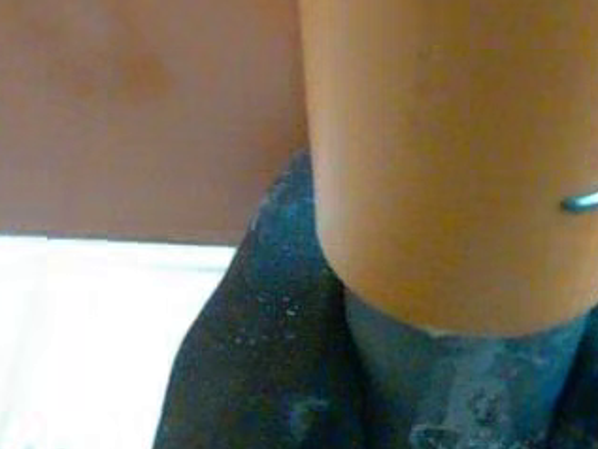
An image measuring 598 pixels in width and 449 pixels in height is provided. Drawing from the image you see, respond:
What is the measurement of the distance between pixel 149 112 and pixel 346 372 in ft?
2.667

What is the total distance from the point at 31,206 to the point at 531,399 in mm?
945

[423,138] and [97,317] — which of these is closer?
[423,138]

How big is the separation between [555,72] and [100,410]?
0.863 meters

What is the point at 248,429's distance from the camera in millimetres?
60

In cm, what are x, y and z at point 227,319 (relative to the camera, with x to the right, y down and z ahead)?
(-0.6, 0.8, 6.6)

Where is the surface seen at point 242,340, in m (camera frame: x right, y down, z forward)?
(-0.004, 0.009, 0.064)

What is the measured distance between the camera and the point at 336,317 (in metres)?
0.066

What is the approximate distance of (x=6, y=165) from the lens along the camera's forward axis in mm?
897

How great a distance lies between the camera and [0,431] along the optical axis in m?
0.830

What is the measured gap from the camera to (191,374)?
2.52 inches

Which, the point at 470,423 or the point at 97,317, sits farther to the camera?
the point at 97,317

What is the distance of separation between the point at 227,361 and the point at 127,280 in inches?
36.03

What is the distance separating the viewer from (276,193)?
78mm

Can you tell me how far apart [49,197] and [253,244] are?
0.914 meters

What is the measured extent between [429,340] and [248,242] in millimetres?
21

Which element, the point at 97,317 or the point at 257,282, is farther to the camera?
the point at 97,317

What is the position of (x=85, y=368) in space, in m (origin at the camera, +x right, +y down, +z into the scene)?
(-0.231, 0.156, 0.883)

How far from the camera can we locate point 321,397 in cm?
6.2

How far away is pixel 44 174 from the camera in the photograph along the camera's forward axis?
0.909 metres

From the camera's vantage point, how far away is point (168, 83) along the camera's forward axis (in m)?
0.825
